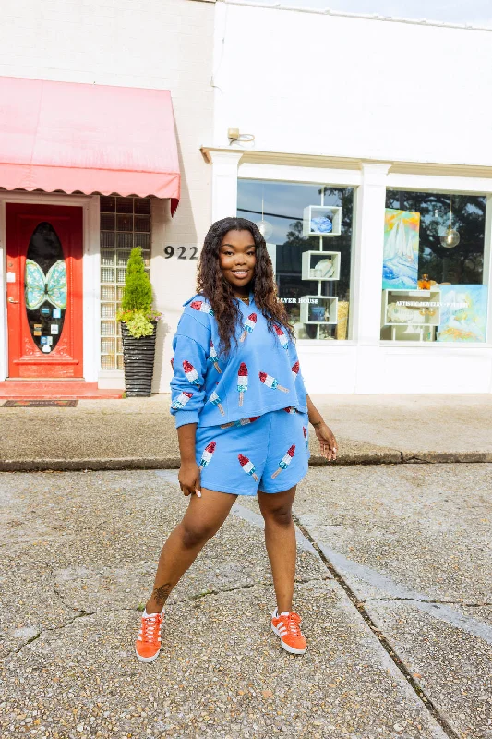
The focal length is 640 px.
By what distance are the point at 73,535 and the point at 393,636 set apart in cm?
196

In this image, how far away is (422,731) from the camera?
2.10 m

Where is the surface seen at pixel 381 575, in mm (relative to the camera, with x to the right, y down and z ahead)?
(698, 1061, 3295)

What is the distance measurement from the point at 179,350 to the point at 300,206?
7.11 metres

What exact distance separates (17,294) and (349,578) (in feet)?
22.2

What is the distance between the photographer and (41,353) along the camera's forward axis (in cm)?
873

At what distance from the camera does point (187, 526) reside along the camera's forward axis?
2436 millimetres

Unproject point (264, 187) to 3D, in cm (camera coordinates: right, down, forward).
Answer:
(26, -251, 887)

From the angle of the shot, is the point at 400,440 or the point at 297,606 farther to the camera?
the point at 400,440

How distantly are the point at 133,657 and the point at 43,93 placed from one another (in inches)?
286

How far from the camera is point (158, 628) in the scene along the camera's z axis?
2.55 meters

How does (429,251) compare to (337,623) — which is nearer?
(337,623)

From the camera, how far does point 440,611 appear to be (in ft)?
9.60

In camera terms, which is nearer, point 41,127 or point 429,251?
point 41,127

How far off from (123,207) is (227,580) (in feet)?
20.8

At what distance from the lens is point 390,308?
9.37m

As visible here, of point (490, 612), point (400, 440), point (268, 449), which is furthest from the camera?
point (400, 440)

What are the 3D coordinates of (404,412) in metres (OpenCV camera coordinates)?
(1.92, 0.52, 7.76)

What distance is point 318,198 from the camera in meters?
9.06

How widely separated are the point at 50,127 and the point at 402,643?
22.3 ft

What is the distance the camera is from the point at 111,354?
341 inches

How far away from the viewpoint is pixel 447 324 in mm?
9570

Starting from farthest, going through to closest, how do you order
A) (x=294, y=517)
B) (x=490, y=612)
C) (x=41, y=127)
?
(x=41, y=127)
(x=294, y=517)
(x=490, y=612)
